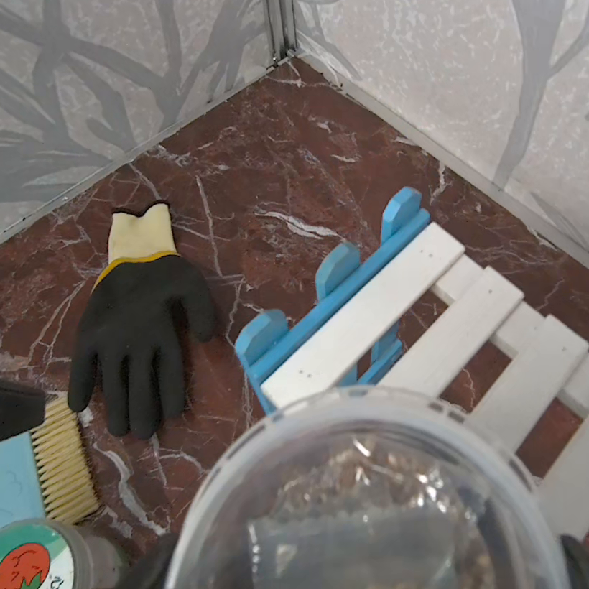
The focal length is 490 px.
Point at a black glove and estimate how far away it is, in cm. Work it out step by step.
Location: (128, 350)
Edge pixels: (112, 432), (173, 247)
Span in the image = √((173 - 112)² + (432 - 247)²) = 195 px
True span ≈ 18.2 cm
Depth = focal length · true span / span in the image = 490 · 18.2 / 195 = 45.7 cm
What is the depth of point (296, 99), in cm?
65.7
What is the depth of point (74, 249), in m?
0.535
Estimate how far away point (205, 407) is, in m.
0.455
